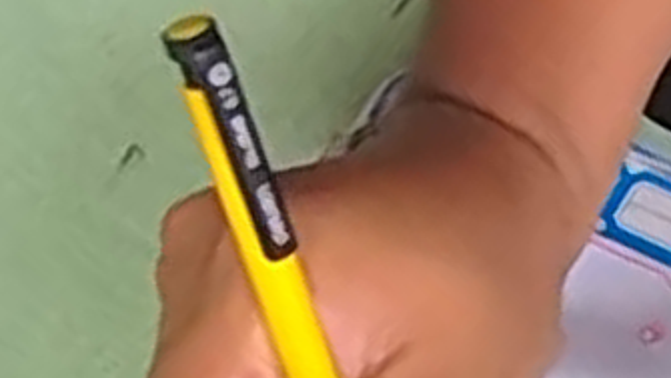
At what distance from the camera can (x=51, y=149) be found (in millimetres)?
393

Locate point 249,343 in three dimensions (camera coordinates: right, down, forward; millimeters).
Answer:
(-15, 27, 263)

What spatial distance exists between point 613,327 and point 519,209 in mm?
65

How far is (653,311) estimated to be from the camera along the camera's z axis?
349mm

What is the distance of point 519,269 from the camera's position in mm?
287

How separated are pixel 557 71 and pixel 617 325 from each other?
6.9 centimetres

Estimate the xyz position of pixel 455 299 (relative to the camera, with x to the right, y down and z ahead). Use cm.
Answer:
(2.3, 2.1, 27.6)

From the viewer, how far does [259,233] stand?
0.815ft

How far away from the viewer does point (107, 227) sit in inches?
14.82

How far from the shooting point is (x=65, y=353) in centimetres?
35.4

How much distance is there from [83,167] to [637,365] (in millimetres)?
152

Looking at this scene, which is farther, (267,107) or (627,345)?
(267,107)

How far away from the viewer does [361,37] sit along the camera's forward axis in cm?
41.5

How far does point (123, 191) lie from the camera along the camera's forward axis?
1.254 feet

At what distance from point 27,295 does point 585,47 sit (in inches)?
5.86

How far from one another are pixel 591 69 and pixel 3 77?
0.557 feet

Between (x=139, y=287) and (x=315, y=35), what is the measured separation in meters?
0.10

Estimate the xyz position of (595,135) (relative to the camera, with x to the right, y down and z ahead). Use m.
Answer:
(0.056, -0.012, 0.315)

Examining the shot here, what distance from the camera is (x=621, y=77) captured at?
0.32 m
